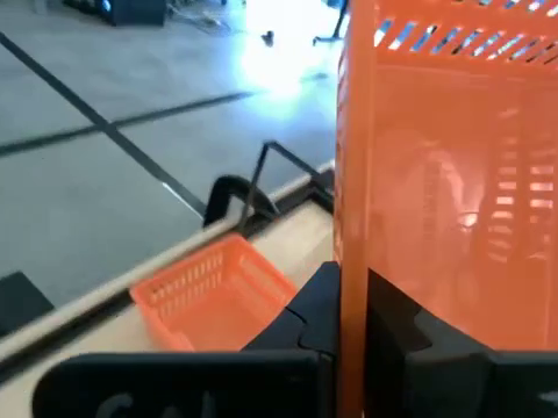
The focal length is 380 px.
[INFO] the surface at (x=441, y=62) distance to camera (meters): 0.128
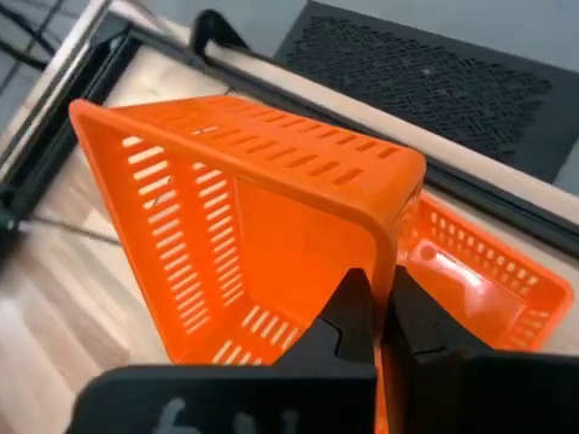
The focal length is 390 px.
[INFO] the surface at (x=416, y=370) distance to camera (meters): 0.061
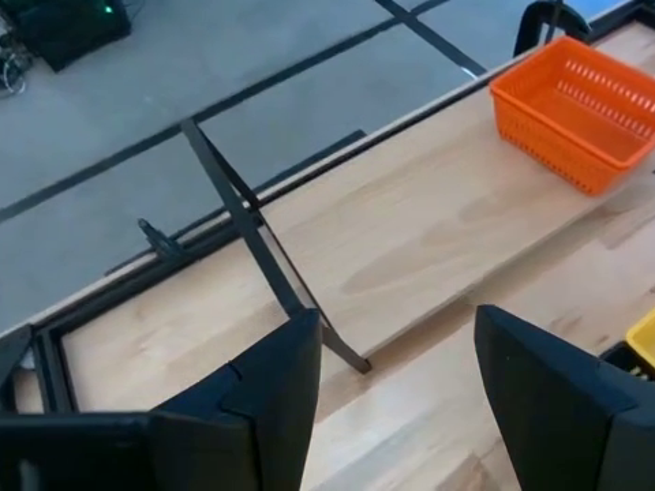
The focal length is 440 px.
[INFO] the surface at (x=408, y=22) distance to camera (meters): 2.126
